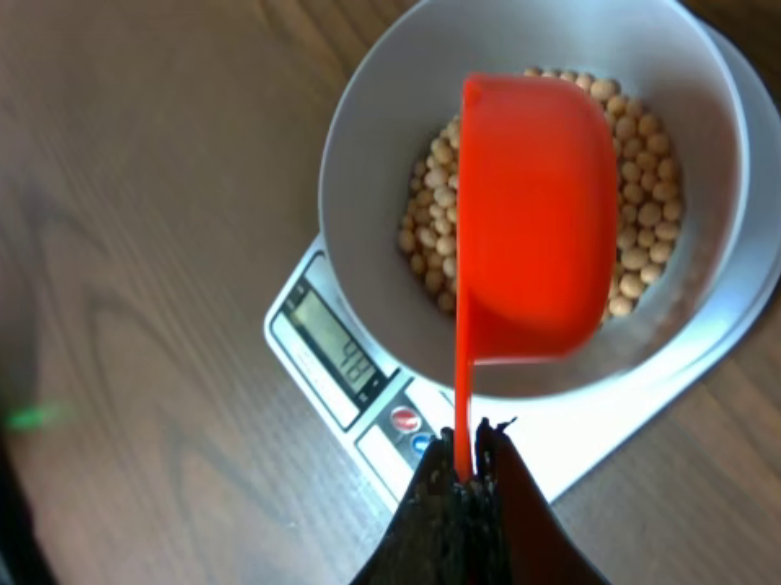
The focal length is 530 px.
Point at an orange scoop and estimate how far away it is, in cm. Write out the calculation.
Position in the image: (537, 162)
Edge pixels: (457, 277), (608, 281)
Size in the image = √((608 - 457)² + (281 - 277)²) = 151 px
True size ≈ 2.9 cm
Depth = focal length · true size / size in the image = 530 · 2.9 / 151 = 10.2 cm
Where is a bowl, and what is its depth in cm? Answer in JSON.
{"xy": [635, 41], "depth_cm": 14.1}
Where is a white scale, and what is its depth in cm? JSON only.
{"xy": [385, 409], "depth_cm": 23.3}
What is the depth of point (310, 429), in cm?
27.3
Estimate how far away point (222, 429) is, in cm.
29.8
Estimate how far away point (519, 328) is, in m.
0.098
